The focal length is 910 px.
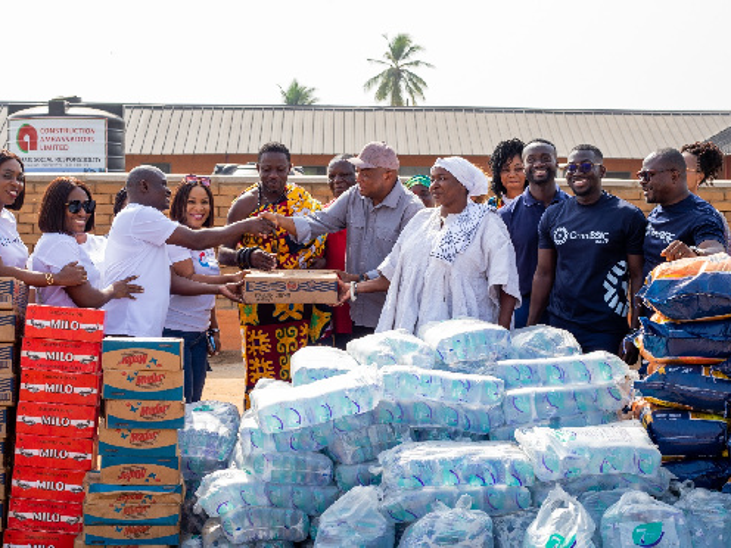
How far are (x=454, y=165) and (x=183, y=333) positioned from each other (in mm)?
2024

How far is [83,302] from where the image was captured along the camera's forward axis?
485 centimetres

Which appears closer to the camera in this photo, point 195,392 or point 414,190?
point 195,392

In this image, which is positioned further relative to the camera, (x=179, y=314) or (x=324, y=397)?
(x=179, y=314)

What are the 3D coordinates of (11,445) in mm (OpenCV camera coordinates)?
(-1754, 850, 4440)

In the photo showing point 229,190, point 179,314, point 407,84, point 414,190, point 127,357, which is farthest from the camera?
point 407,84

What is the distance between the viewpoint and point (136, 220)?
16.2ft

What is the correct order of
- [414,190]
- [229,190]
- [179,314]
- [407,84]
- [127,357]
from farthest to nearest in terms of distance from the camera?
[407,84] > [229,190] > [414,190] > [179,314] > [127,357]

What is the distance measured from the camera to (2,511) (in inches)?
170

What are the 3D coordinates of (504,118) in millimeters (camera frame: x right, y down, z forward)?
(4439, -4961, 29104)

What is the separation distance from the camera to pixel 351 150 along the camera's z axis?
87.9ft

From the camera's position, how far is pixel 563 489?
12.7ft

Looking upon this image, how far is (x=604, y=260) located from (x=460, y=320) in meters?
1.04

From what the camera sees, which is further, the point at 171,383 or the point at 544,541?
the point at 171,383

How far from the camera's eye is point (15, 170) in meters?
4.96

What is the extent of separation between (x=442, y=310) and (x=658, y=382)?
1.36 metres

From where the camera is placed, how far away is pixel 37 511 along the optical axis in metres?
4.27

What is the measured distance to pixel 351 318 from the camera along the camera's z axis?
6129 millimetres

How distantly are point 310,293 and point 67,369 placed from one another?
1.44 meters

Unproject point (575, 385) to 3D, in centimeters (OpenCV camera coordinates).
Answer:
(99, 53, 432)

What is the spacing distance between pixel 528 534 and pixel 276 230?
2898mm

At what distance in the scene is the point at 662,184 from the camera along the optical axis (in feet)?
16.0

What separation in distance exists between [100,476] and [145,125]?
25128 millimetres
